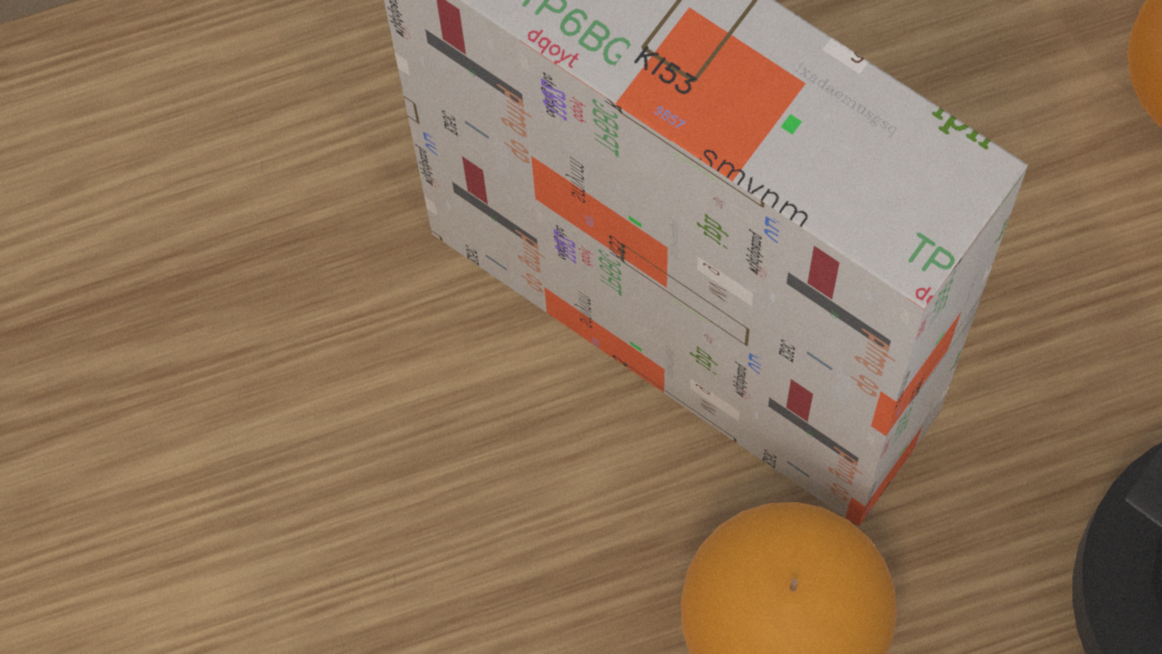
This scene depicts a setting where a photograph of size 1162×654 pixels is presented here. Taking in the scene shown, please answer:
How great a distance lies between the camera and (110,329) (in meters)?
1.176

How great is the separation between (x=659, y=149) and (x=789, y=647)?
0.232 meters

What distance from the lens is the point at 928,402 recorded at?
108.6cm

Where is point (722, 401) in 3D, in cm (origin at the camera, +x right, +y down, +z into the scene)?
(5.4, 2.8, 111.7)

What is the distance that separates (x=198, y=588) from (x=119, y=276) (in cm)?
13.2

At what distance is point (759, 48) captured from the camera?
2.973ft

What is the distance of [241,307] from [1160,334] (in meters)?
0.365

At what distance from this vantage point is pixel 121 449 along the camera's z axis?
1161 millimetres

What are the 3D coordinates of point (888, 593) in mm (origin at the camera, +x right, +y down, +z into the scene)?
(113, 98, 1083)

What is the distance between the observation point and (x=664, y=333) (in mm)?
1088

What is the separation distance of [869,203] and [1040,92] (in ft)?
1.079

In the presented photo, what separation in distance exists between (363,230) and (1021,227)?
0.263 m

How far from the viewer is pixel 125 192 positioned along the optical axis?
119.3 centimetres

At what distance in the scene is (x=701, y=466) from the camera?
115.4 cm

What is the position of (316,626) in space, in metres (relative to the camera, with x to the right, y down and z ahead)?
(-0.102, 0.115, 1.138)

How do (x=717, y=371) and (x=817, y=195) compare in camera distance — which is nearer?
(x=817, y=195)

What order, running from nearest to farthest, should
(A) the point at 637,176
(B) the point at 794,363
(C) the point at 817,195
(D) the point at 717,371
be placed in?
(C) the point at 817,195 → (A) the point at 637,176 → (B) the point at 794,363 → (D) the point at 717,371

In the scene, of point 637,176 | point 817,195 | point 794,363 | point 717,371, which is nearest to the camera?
point 817,195

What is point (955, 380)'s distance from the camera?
3.815 feet

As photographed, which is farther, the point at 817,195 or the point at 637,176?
the point at 637,176

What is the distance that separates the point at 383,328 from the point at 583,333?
0.264ft

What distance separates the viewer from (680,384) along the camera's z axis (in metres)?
1.136

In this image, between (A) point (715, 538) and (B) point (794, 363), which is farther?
(A) point (715, 538)
